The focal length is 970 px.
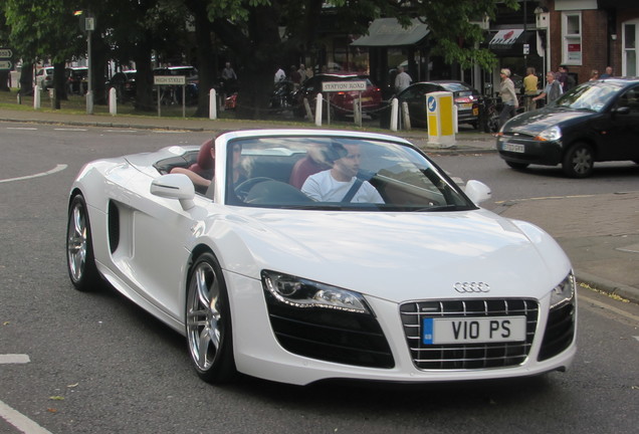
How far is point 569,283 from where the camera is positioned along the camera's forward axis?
16.6 ft

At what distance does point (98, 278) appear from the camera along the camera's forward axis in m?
7.32

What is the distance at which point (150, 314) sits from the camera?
6.73 meters

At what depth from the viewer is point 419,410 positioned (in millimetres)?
4770

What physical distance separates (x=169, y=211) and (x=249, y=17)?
26.3 meters

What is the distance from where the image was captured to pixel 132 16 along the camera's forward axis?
34.5 m

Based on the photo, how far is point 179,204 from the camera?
593 centimetres

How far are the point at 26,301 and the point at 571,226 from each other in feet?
20.9

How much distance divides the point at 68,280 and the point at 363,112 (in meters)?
24.2

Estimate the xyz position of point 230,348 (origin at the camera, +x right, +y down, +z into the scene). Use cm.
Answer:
(-44, 66, 487)

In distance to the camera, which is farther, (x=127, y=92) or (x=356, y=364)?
(x=127, y=92)

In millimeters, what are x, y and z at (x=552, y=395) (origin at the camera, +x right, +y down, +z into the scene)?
(1218, 934, 5098)

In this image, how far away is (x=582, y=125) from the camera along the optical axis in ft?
56.2

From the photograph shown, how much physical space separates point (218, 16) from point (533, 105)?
9.42 metres

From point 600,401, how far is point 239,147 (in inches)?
102

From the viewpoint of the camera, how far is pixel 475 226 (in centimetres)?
545

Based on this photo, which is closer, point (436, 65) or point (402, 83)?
point (402, 83)

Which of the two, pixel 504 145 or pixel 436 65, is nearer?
pixel 504 145

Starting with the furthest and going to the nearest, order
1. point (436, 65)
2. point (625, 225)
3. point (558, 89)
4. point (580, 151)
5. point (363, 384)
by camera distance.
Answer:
point (436, 65) → point (558, 89) → point (580, 151) → point (625, 225) → point (363, 384)

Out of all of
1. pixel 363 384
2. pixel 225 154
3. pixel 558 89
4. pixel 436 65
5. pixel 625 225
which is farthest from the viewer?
pixel 436 65

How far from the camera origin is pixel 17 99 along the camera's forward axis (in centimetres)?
4338

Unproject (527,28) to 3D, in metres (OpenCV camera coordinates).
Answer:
(8.40, -7.59, 39.25)

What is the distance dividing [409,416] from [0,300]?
364 centimetres
